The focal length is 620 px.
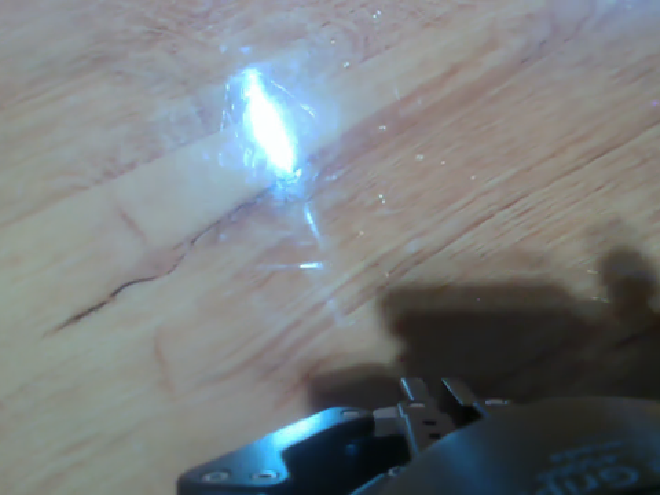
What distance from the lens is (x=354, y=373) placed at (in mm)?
329

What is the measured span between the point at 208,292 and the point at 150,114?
0.313ft

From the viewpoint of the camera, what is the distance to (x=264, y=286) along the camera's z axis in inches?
12.79

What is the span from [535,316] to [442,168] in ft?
0.304

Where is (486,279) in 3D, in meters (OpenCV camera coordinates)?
(0.082, 0.017, 0.326)

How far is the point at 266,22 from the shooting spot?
0.316m

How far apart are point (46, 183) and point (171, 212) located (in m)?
0.065

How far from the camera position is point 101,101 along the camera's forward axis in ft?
1.042

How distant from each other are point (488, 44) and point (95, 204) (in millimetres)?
217

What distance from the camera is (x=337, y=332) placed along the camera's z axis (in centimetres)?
32.7

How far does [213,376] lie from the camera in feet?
1.074

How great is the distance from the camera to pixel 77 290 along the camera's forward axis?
323mm

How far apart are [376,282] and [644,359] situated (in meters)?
0.148

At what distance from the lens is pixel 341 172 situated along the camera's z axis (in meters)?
0.322

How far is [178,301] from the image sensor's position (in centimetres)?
32.4

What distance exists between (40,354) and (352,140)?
0.197m

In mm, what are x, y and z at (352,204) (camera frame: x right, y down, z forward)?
(12, -23, 323)

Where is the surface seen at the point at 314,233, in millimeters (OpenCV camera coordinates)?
(-8, -8, 323)
